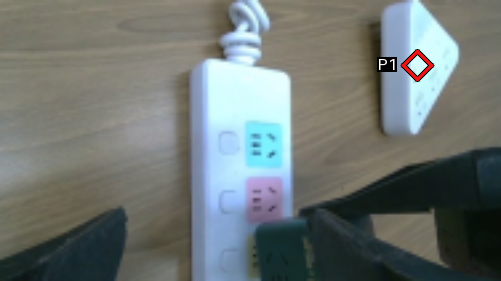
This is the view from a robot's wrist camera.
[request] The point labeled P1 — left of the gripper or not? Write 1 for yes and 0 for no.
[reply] 0
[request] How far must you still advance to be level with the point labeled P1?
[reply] 8.9 in
